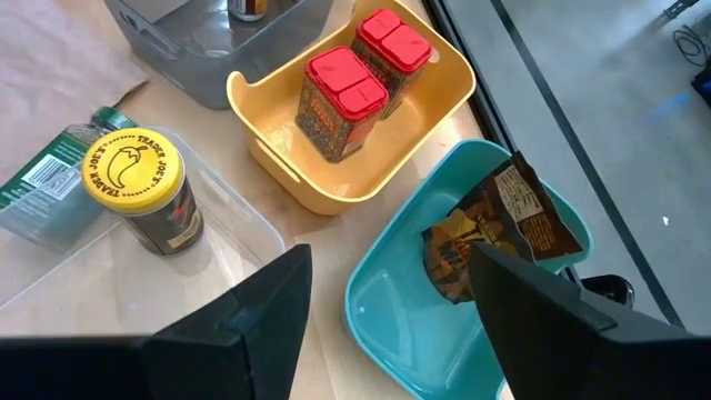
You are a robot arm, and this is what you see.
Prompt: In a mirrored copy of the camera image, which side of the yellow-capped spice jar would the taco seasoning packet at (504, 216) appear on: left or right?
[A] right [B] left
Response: [B] left

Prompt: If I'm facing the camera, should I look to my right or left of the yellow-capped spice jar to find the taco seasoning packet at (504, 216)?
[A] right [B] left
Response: [B] left

